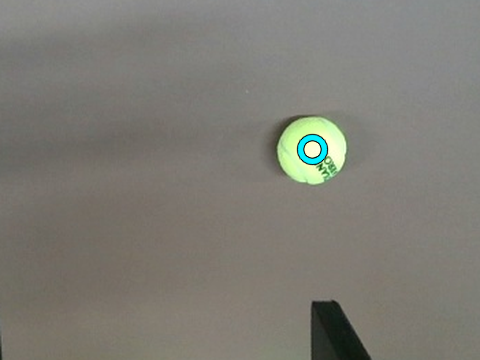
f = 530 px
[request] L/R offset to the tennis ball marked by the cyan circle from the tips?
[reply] right 133 mm
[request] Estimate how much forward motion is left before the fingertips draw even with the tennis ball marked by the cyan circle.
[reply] 352 mm
